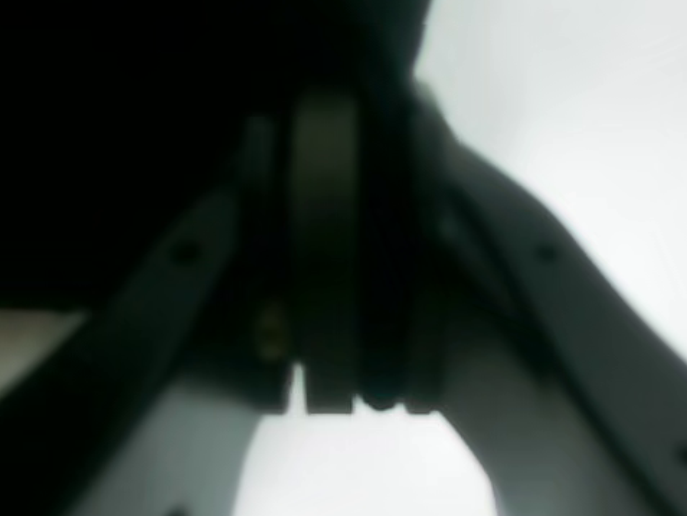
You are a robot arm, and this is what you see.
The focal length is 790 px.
1. Is the camera closer to the spot at pixel x=575, y=136 than to the spot at pixel x=519, y=388?
a) Yes b) No
b
2. what depth is the spot at pixel x=506, y=114 at
a) 9.2 centimeters b) 18.9 centimeters c) 2.2 centimeters d) 4.5 centimeters
b
3. Not the pixel distance, the real one: how far is the spot at pixel x=575, y=136 from the spot at pixel x=648, y=235?
a) 9.3 centimeters b) 3.3 centimeters c) 5.6 centimeters
b
4. Let me check the distance from the spot at pixel x=506, y=114 to the spot at pixel x=596, y=2.
a) 1.7 centimeters b) 3.6 centimeters c) 7.8 centimeters d) 16.9 centimeters
b
5. Tell me the distance from the viewpoint to the spot at pixel x=596, y=2.
a) 18.8 centimeters b) 27.5 centimeters c) 12.9 centimeters
a
6. Is the spot at pixel x=638, y=402 further away from the camera than the spot at pixel x=648, y=235?
a) Yes b) No
b
